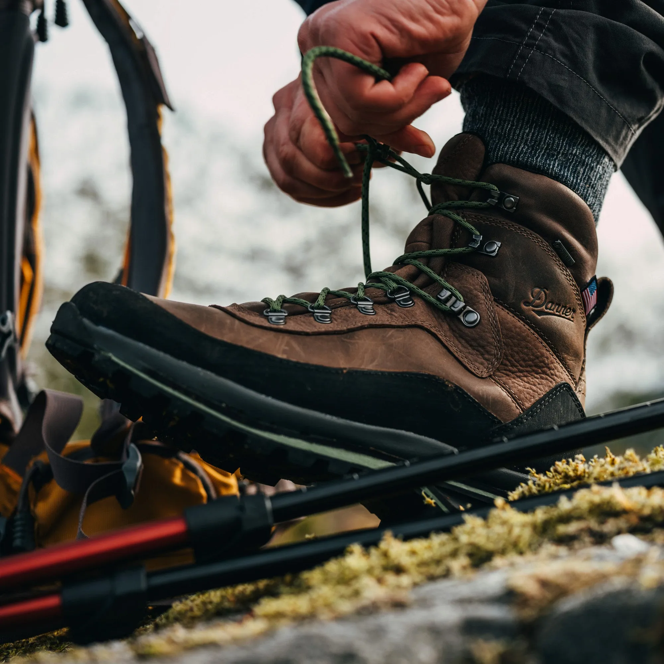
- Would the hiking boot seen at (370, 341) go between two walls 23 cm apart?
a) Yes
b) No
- a) Yes
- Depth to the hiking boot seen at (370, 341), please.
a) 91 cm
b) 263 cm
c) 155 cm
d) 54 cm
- d) 54 cm
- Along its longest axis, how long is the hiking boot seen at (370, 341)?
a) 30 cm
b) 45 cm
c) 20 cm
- a) 30 cm
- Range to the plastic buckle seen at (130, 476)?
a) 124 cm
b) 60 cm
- b) 60 cm
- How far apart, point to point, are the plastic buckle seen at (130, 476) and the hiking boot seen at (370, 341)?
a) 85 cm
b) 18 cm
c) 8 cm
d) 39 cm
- b) 18 cm
